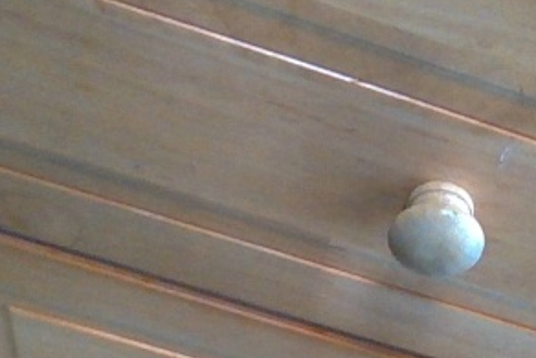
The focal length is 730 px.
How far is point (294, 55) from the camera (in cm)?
17.5
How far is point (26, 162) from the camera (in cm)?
21.6
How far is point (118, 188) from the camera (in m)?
0.219
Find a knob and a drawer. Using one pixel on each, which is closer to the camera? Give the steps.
Knob: pixel (437, 235), depth ≈ 18.7 cm
Drawer: pixel (33, 333), depth ≈ 28.9 cm
Compare the depths: 18.7 < 28.9
Closer to the camera: knob
